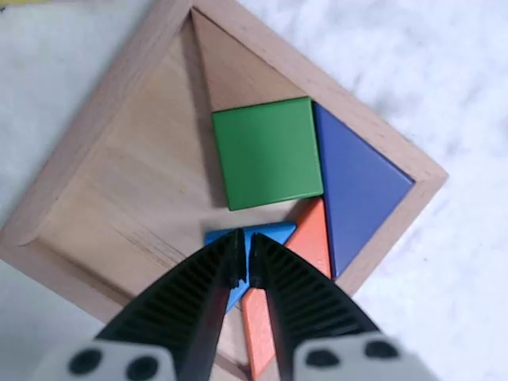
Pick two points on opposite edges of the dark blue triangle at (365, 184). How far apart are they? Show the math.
True size ≈ 3.3 cm
Endpoints: (323, 190), (412, 179)
Size in the image = √((412 − 323)² + (190 − 179)²) = 90 px
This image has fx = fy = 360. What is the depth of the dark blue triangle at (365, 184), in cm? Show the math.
Depth = focal length × true size ÷ size in the image = 360 × 3.3 ÷ 90 = 13.2 cm
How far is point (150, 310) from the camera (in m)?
0.089
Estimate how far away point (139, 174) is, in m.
0.130
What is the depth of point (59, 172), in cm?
12.6
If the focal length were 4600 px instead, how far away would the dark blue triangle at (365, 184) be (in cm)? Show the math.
Depth = focal length × true size ÷ size in the image = 4600 × 3.3 ÷ 90 = 168.7 cm
